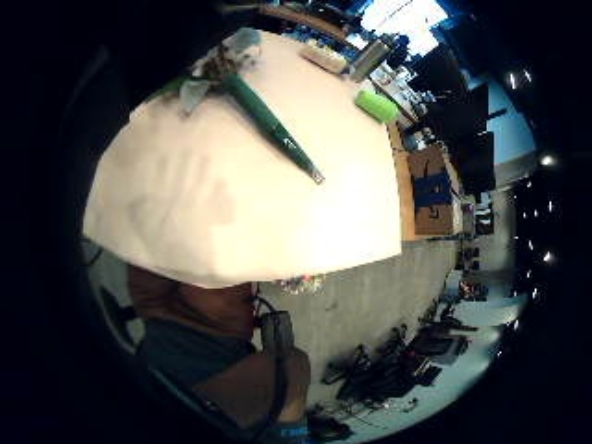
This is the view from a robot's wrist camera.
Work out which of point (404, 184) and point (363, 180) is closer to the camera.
point (363, 180)

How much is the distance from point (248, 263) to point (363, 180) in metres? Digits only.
0.296

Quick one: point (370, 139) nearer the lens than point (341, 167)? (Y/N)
N

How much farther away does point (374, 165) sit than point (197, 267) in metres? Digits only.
0.190

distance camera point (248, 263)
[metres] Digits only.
0.193

